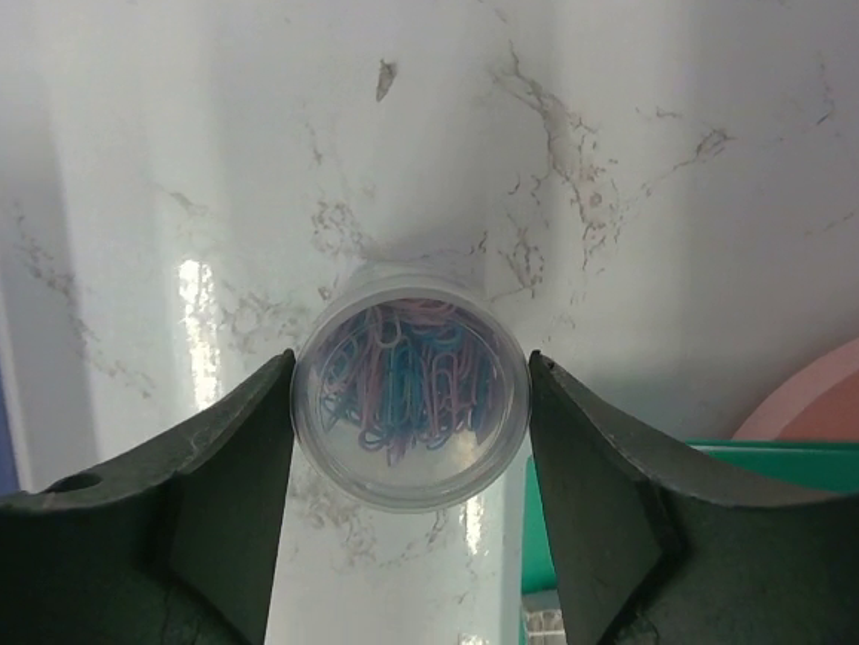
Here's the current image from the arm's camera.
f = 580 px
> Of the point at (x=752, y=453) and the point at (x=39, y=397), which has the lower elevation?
the point at (x=39, y=397)
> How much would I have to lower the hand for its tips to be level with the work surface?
approx. 0.060 meters
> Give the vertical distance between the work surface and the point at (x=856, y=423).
approx. 0.030 meters
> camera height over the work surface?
approx. 0.202 meters
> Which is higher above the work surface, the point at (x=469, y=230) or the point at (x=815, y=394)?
the point at (x=815, y=394)
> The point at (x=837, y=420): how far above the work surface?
approx. 0.030 meters
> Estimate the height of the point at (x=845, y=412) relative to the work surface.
approx. 0.030 meters
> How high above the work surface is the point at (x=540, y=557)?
approx. 0.033 meters
